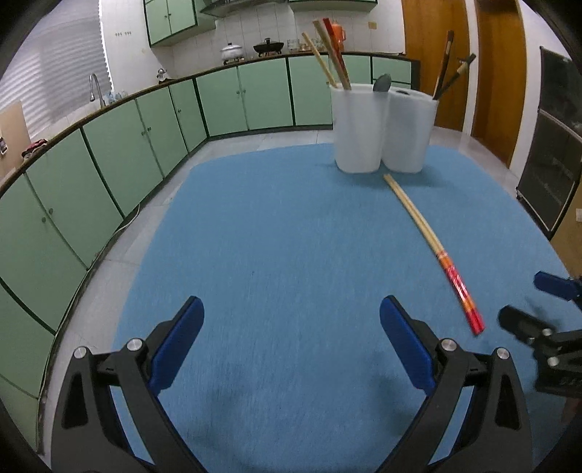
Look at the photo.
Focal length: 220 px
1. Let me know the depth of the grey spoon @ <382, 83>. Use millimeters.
roughly 205 millimeters
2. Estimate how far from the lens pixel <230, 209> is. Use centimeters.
roughly 27.7 centimeters
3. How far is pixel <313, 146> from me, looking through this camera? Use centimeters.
roughly 39.0 centimeters
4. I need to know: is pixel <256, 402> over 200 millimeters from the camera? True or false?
false
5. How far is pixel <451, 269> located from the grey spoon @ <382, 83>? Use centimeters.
roughly 22.2 centimeters
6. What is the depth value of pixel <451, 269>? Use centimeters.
roughly 16.9 centimeters
